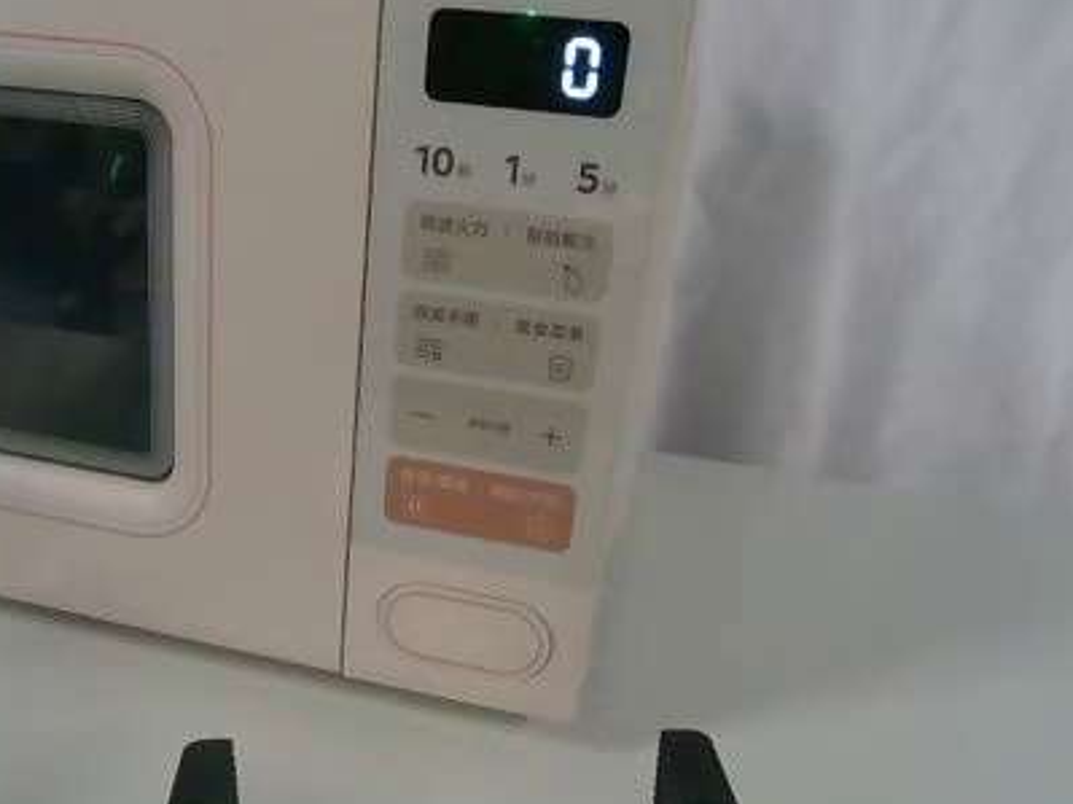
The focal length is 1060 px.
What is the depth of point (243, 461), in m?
0.341
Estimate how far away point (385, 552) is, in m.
0.339
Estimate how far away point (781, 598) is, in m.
0.459
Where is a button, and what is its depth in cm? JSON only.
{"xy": [466, 625], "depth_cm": 34.1}
